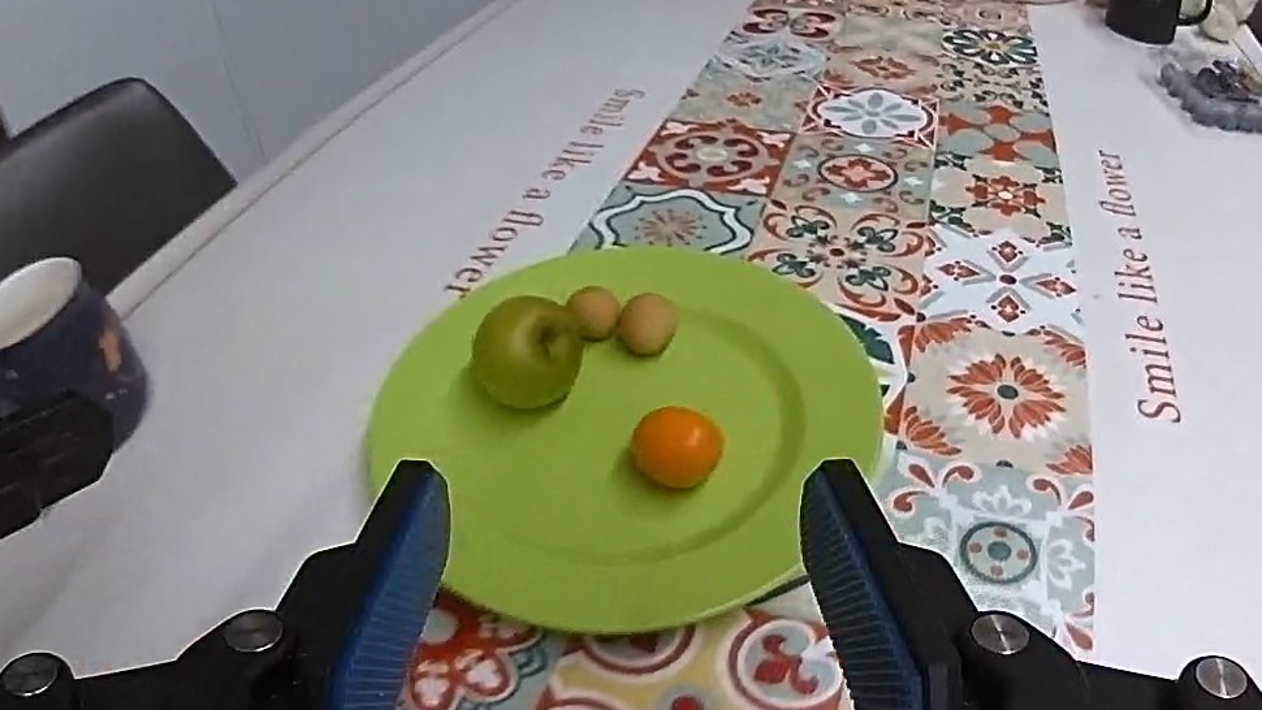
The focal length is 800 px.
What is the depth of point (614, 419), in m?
0.352
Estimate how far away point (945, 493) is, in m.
0.304
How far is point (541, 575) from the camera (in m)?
0.276
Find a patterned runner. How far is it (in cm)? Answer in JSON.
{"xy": [861, 144], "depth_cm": 54.3}
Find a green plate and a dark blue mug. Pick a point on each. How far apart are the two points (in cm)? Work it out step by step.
Green plate: at (565, 537), depth ≈ 30.0 cm
Dark blue mug: at (44, 332), depth ≈ 30.9 cm
Gap in the image plane ≈ 26.4 cm
Depth gap = 30.9 - 30.0 = 0.9 cm
Total distance = √(gap in the image plane² + depth gap²) = √(26.4² + 0.9²) = 26.4 cm
